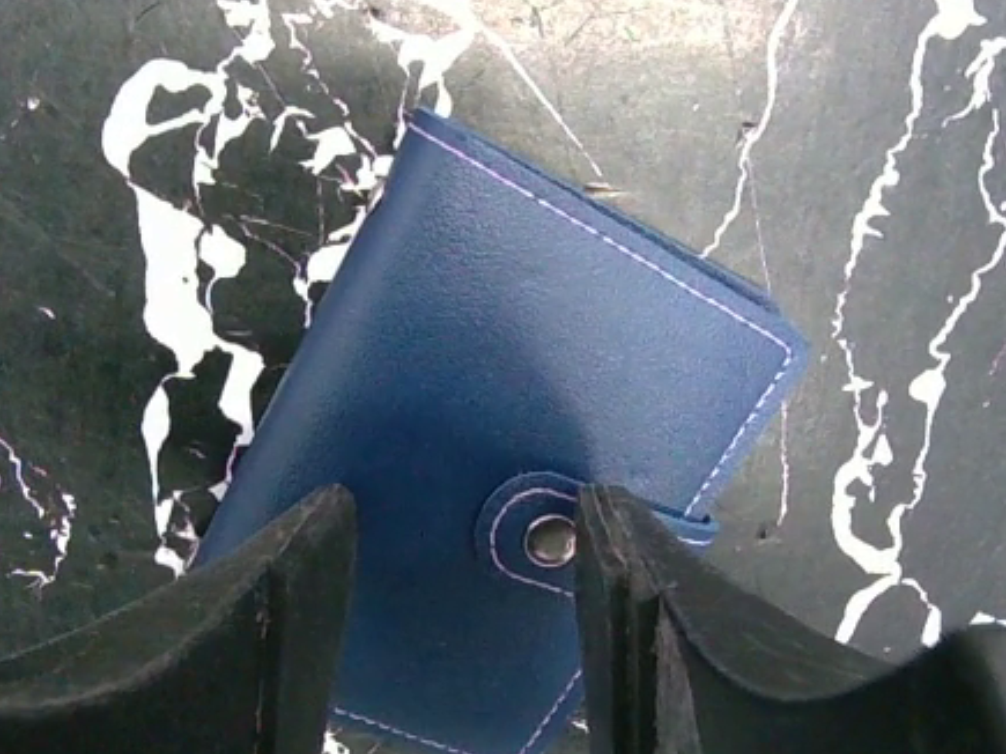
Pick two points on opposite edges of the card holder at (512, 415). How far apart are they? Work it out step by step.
Actual size ≈ 10.3 cm
Edge pixels: (354, 719), (620, 216)
Size in pixels = √((620 - 354)² + (719 - 216)²) = 569 px
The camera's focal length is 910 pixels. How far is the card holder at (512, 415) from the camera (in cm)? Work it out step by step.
Depth = focal length · actual size / size in pixels = 910 · 10.3 / 569 = 16.5 cm
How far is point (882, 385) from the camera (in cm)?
17.7
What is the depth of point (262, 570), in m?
0.10
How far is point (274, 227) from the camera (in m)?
0.15
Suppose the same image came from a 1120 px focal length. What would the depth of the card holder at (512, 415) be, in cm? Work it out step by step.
Depth = focal length · actual size / size in pixels = 1120 · 10.3 / 569 = 20.3 cm
